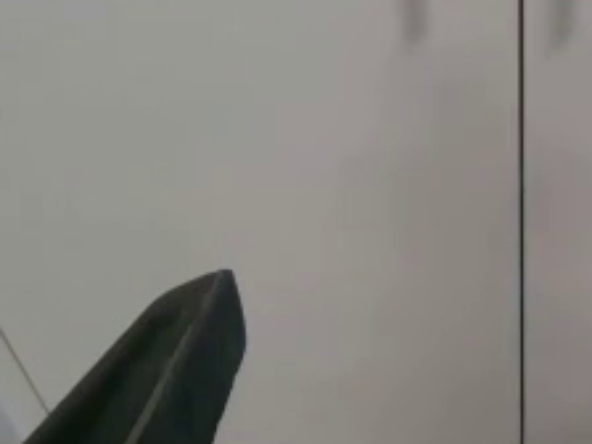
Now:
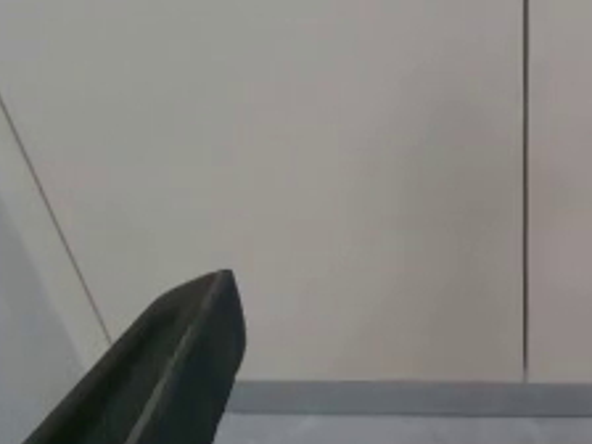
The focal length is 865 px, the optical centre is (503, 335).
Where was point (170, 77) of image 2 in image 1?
[107, 160]
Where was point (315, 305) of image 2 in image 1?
[286, 397]
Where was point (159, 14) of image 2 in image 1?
[90, 91]
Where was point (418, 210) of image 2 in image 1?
[400, 299]
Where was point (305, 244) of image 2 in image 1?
[271, 335]
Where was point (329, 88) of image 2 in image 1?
[292, 171]
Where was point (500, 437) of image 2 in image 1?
out of view
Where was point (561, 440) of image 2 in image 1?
out of view
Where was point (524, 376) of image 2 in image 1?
out of view
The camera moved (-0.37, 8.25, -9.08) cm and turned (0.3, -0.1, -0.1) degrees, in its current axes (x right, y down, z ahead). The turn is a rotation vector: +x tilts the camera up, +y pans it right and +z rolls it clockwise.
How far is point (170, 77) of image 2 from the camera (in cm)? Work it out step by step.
In image 1: (107, 160)
Lens distortion: small
Without the rotation = (107, 160) rotated by (-0.3, 0.1, 0.1) degrees = (110, 164)
Disparity in y = 164 - 77 = 87 px
Pixels from centre = 164 - 335 = -171 px
Depth = (focal length * move down - pixels from centre * move ahead) / disparity = (865 * 8.25 - (-171) * (-9.08)) / 87 = (7136.25 - 1552.68) / 87 = 5583.57 / 87 = 64.2 cm
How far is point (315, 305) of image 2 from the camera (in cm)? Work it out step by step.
In image 1: (286, 397)
Lens distortion: small
Without the rotation = (286, 397) rotated by (-0.3, 0.1, 0.1) degrees = (287, 401)
Disparity in y = 401 - 305 = 96 px
Pixels from centre = 401 - 335 = 66 px
Depth = (focal length * move down - pixels from centre * move ahead) / disparity = (865 * 8.25 - 66 * (-9.08)) / 96 = (7136.25 - (-599.28)) / 96 = 7735.53 / 96 = 80.6 cm
